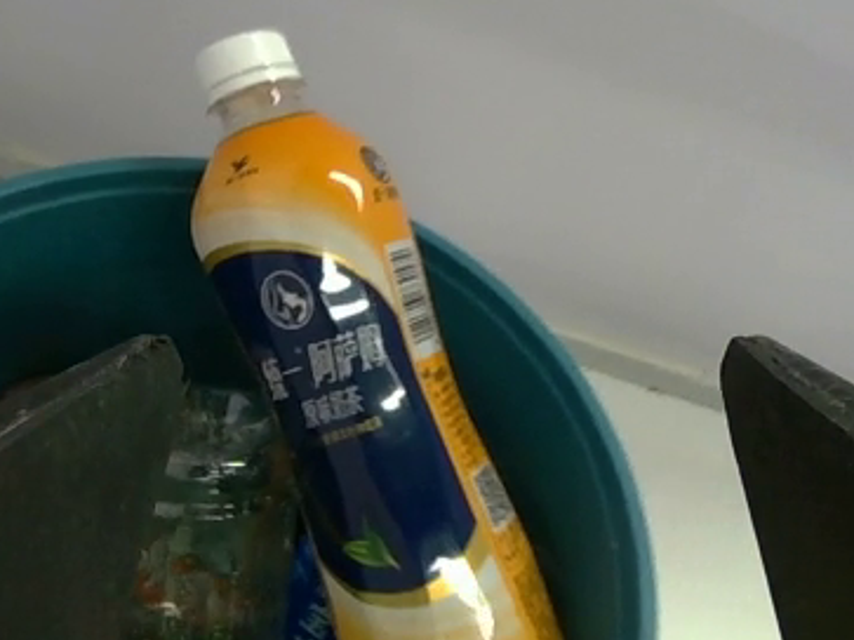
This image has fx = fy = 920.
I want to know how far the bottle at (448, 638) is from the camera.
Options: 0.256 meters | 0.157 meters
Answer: 0.256 meters
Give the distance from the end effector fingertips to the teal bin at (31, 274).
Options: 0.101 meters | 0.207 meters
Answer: 0.207 meters
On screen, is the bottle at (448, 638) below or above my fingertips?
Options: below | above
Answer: below
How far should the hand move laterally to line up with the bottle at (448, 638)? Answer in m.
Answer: 0.004 meters to the left
